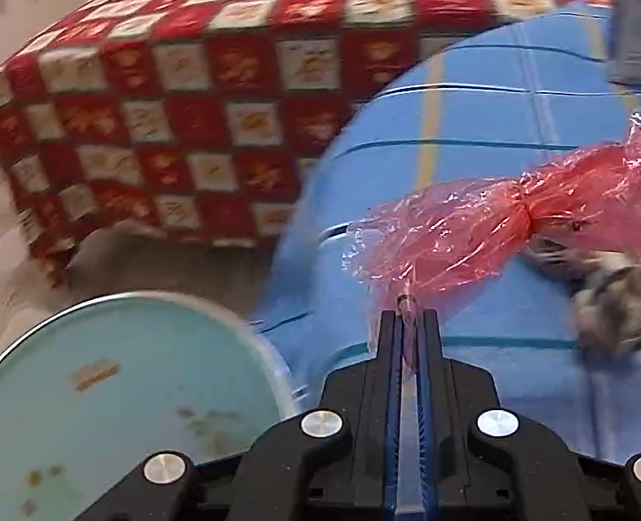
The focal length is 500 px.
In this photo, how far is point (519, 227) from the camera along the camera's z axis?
12.9 centimetres

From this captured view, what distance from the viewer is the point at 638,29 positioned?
1.035 ft

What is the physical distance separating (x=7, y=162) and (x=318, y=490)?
1.079 metres

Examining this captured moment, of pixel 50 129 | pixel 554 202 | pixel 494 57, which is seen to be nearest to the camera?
pixel 554 202

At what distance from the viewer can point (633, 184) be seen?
124mm

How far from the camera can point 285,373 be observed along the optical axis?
228 mm

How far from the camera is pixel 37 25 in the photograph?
170.7cm

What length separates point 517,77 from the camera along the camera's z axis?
0.363 meters

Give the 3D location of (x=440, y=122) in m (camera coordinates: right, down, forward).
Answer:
(0.081, -0.094, 0.328)

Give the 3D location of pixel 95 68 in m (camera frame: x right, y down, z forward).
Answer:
(-0.377, -0.293, 0.717)

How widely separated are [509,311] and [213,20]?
1.992ft

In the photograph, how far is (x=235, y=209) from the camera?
0.877 metres

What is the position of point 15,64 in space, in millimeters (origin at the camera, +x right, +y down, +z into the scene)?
(-579, -331, 751)

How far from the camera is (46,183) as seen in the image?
924mm

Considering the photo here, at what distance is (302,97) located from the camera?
68.6 centimetres

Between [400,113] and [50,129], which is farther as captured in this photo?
[50,129]

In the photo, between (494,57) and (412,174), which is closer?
(412,174)

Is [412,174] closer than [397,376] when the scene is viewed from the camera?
No

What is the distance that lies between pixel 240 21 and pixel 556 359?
607 mm

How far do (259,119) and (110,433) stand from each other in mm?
524

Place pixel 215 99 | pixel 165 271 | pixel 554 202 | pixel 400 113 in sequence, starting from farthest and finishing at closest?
pixel 165 271, pixel 215 99, pixel 400 113, pixel 554 202

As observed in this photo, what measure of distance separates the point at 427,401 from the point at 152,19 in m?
0.789

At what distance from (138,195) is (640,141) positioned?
904 mm
